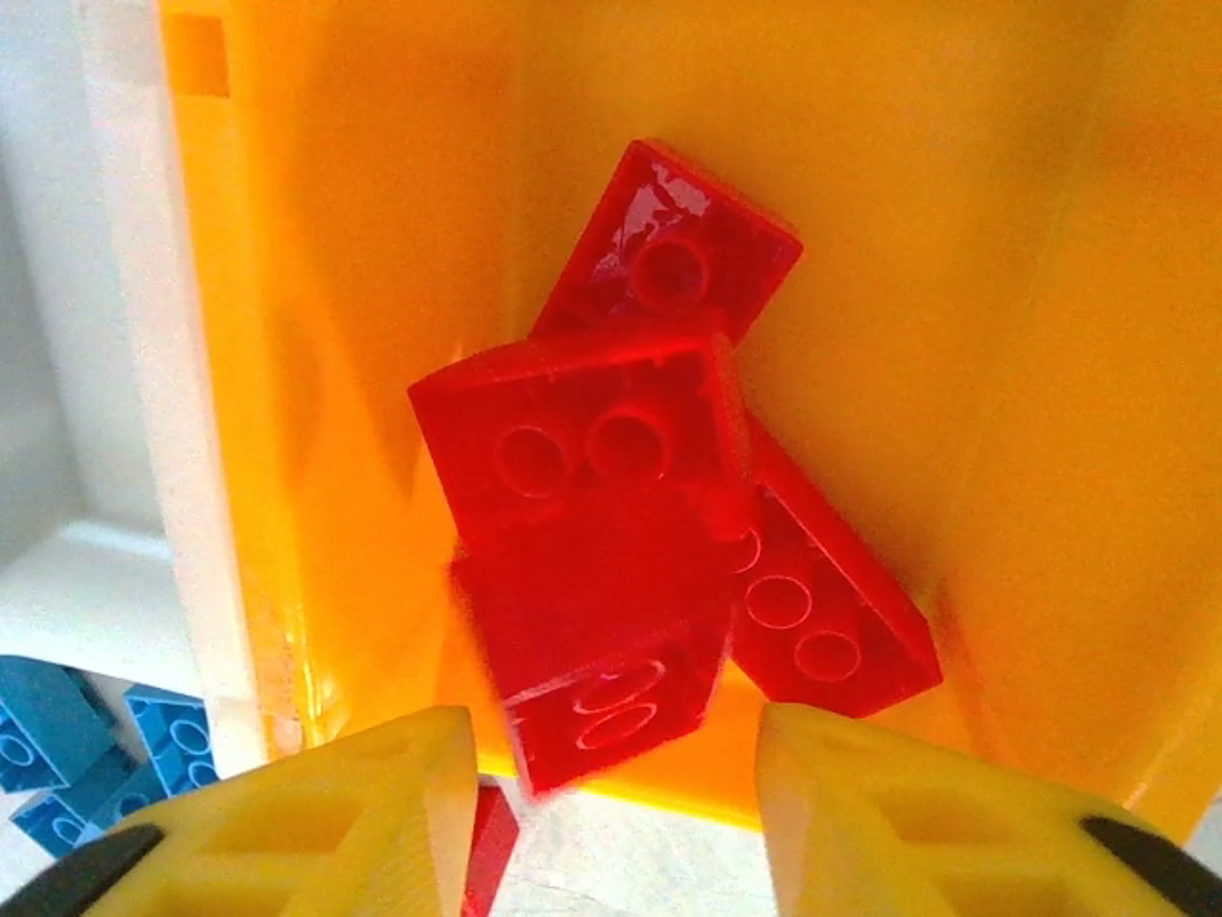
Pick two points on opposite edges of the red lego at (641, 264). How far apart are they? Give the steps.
Physical span ≈ 3.1 cm
Endpoints: (582, 233), (751, 322)
Apparent span = √((751 − 582)² + (322 − 233)²) = 191 px
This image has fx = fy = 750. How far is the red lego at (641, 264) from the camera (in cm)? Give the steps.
Distance = focal length × physical span / apparent span = 750 × 3.1 / 191 = 12.2 cm
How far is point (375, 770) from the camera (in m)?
0.073
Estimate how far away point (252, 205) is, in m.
0.077
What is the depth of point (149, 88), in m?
0.075
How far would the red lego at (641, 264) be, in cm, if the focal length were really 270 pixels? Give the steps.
Distance = focal length × physical span / apparent span = 270 × 3.1 / 191 = 4.4 cm
